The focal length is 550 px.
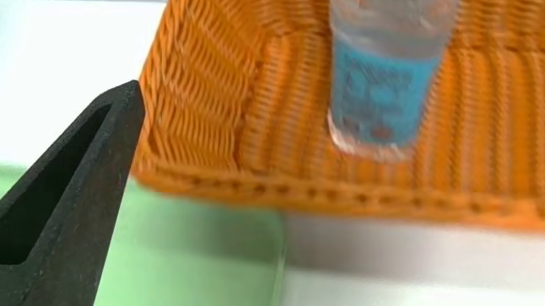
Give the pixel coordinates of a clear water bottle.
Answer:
(390, 34)

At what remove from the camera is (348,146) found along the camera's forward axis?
0.335m

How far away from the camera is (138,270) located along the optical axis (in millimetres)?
350

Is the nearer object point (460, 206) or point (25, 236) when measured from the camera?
point (25, 236)

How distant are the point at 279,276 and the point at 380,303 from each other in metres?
0.060

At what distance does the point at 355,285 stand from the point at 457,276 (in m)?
0.059

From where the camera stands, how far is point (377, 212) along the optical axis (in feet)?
0.831

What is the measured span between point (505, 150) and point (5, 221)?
1.035 feet

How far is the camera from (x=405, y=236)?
333 millimetres

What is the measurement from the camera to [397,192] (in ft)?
0.830

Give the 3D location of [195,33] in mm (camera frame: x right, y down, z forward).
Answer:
(-48, -75, 340)

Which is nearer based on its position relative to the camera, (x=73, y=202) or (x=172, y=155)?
(x=73, y=202)

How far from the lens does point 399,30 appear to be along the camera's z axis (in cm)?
23.8

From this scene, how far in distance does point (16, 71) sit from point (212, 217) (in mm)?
224

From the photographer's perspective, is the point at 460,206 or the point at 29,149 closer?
the point at 460,206

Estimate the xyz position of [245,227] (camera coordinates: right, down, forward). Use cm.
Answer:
(-1.7, 4.7, 35.2)

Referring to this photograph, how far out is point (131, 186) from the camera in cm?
37.9

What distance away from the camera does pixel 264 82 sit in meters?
0.395
